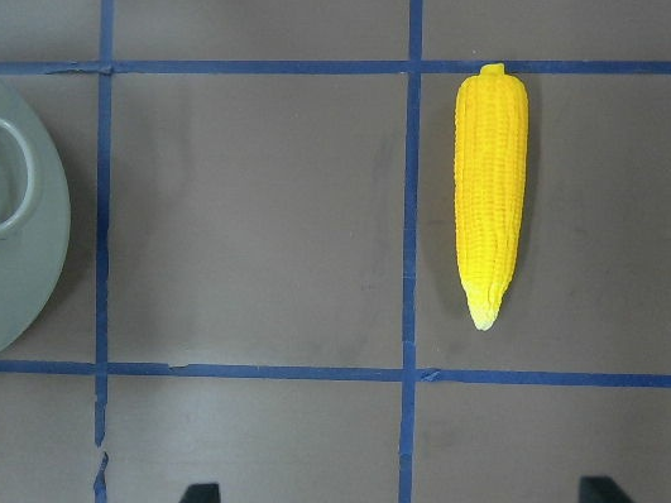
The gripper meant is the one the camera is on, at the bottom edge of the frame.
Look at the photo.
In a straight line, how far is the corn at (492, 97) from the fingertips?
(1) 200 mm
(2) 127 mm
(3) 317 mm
(3) 317 mm
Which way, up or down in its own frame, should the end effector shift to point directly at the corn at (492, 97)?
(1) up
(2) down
(1) up
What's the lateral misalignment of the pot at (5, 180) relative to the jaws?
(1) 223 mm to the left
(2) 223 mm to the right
(1) 223 mm to the left
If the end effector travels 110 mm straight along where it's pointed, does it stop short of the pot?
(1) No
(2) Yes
(2) Yes
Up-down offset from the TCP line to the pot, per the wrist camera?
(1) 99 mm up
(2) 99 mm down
(1) 99 mm up
